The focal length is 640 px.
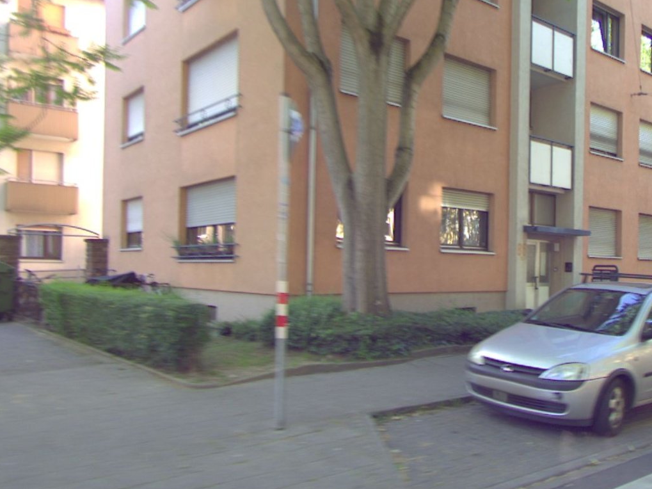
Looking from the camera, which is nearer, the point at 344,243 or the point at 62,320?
the point at 344,243

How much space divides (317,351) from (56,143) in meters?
20.8

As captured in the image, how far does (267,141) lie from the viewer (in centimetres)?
1221

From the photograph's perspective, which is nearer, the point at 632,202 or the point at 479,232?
the point at 479,232

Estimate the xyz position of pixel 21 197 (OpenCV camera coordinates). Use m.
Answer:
(-11.10, -1.63, 24.89)

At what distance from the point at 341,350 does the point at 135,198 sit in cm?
1156

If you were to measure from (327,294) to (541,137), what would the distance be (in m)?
8.90

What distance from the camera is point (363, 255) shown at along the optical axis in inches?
376

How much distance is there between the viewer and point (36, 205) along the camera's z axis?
2517cm

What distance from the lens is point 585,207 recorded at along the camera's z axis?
55.2 feet

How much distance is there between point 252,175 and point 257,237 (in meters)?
1.20

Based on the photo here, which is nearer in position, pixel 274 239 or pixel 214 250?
pixel 274 239

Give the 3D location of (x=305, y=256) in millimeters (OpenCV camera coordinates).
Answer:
(-360, 212, 11925)

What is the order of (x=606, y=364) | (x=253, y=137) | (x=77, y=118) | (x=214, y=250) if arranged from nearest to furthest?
(x=606, y=364), (x=253, y=137), (x=214, y=250), (x=77, y=118)

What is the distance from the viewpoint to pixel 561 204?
55.1 feet

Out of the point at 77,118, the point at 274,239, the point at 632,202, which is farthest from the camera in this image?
the point at 77,118

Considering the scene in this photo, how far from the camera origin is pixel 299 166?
11.9m

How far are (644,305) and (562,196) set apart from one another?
1105 centimetres

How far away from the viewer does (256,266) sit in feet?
40.7

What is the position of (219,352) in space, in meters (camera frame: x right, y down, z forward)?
(-1.61, 1.60, 9.96)

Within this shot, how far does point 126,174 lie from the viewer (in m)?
18.8

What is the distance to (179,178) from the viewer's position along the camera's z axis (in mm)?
15580

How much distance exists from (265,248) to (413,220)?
331cm
